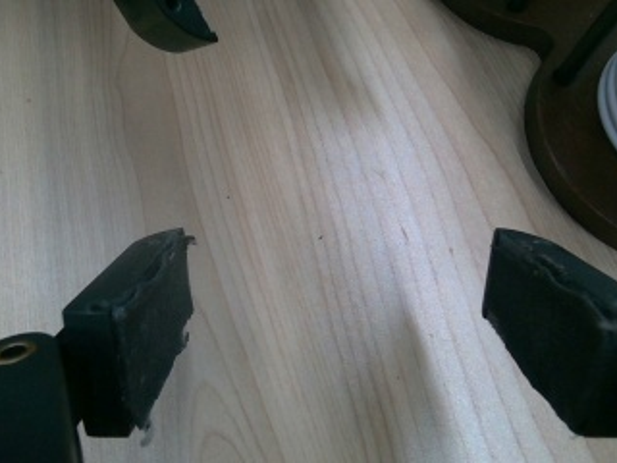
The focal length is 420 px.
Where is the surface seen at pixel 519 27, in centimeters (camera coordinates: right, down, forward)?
(8.5, -8.2, 16.9)

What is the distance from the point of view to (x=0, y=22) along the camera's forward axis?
0.189m

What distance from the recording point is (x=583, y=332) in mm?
67

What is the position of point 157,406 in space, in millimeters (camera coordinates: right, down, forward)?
(-50, 57, 136)

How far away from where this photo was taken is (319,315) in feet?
0.474

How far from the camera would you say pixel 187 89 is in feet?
0.576

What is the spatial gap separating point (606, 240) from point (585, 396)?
0.104m

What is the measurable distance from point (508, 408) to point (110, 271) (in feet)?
0.412

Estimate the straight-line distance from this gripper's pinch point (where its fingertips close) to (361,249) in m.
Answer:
0.041

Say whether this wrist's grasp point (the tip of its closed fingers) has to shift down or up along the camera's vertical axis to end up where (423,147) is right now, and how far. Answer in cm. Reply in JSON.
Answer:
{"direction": "up", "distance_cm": 4.1}

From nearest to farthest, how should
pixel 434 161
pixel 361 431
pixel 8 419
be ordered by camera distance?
1. pixel 8 419
2. pixel 361 431
3. pixel 434 161

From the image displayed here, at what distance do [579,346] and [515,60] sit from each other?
0.486ft

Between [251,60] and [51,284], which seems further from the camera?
[251,60]

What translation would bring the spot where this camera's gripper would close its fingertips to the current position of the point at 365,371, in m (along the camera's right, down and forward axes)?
(0.011, 0.038, 0.026)

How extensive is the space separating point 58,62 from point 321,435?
0.186 meters

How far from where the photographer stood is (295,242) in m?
0.153

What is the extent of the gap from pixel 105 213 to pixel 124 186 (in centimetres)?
1.3

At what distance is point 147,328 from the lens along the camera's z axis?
2.92 inches

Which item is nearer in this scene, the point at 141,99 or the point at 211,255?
the point at 211,255

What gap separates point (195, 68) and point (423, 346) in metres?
0.144

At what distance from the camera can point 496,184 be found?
0.159 m

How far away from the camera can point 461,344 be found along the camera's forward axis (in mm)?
140

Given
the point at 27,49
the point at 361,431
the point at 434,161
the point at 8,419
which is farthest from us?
the point at 27,49

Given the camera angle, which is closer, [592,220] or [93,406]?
[93,406]

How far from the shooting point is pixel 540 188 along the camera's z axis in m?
0.158

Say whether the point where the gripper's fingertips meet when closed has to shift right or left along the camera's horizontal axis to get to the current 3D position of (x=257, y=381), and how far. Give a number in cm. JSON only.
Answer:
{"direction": "left", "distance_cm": 2.4}

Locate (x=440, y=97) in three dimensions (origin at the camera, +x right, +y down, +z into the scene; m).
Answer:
(0.054, -0.055, 0.172)
